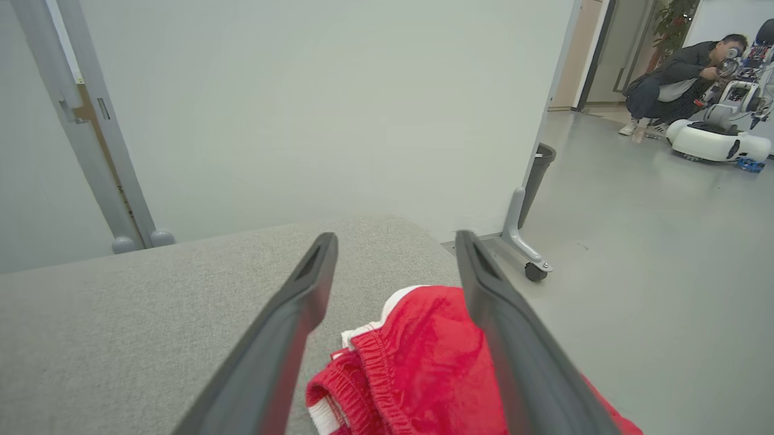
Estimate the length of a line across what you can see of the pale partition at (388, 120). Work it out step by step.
Physical size: about 98.2 cm
Endpoints: (118, 120), (539, 120)
Size in pixels = 539 - 118 = 421 px
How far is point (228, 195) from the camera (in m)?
0.64
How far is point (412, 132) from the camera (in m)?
0.73
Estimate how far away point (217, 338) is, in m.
0.25
